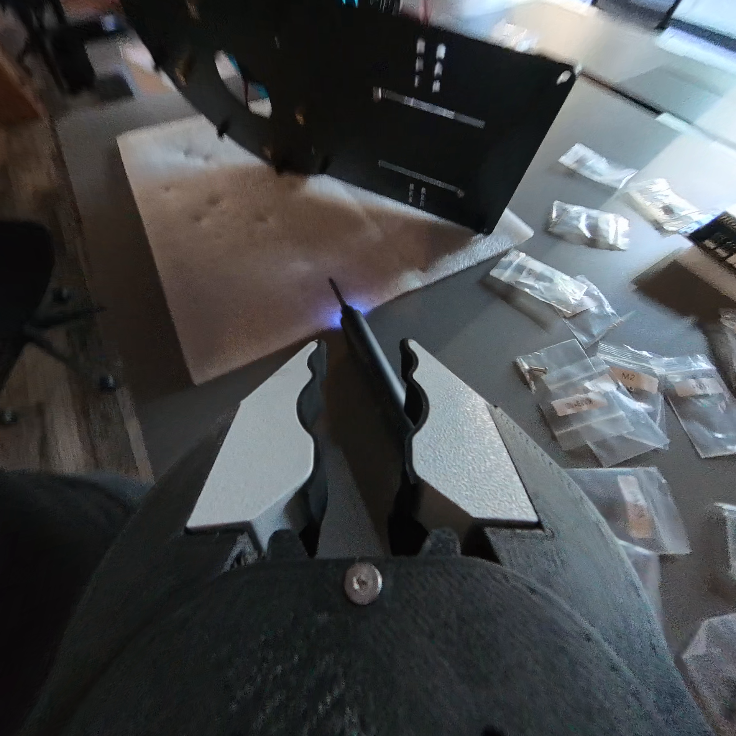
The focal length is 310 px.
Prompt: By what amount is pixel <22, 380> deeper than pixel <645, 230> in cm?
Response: ~109 cm.

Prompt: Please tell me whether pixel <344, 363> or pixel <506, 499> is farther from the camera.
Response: Pixel <344, 363>.

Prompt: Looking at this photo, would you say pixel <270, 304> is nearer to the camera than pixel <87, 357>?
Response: Yes.

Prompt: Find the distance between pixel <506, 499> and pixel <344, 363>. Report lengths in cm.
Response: ~15 cm.

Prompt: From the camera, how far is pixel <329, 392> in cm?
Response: ~20 cm.

